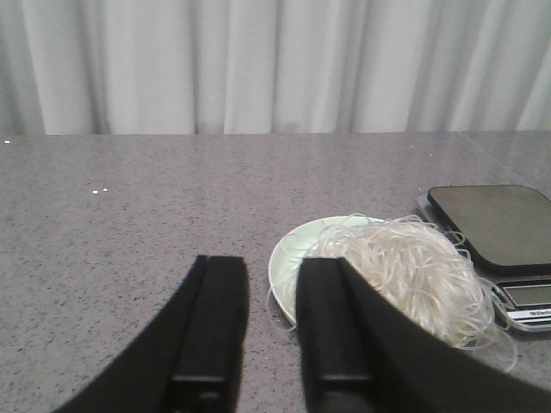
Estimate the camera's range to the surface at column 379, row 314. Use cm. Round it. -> 8
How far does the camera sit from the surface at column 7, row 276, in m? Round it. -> 0.39
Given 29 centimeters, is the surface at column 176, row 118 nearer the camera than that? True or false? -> false
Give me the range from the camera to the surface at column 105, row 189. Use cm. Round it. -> 54
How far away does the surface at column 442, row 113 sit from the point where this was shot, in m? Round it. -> 0.77
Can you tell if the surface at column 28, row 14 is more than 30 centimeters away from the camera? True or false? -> true
